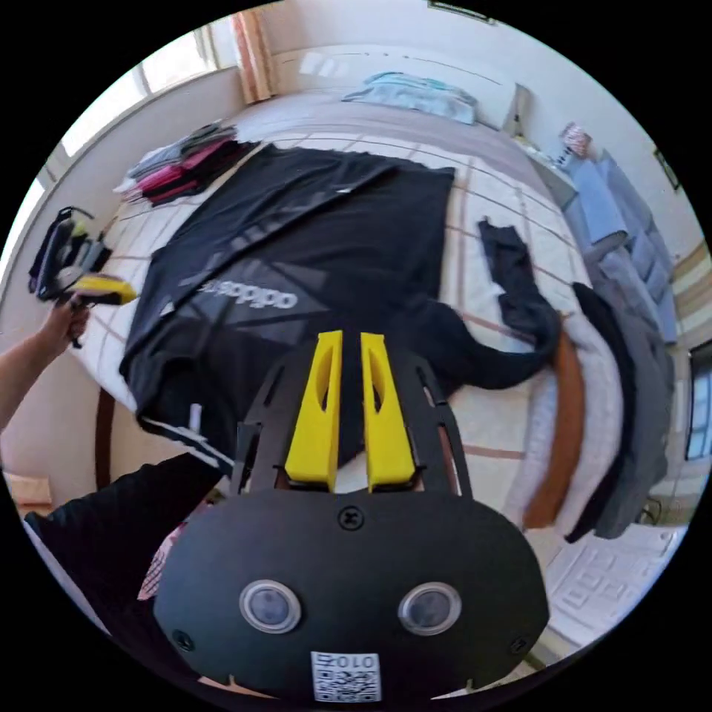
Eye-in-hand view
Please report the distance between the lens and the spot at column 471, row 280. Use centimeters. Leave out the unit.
30.3
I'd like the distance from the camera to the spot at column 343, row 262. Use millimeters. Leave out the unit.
298
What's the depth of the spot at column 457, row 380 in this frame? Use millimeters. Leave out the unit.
261
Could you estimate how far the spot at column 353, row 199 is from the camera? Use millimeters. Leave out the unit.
335
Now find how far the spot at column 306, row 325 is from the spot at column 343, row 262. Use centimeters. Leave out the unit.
11.4
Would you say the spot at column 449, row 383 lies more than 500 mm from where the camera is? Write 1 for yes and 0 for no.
0
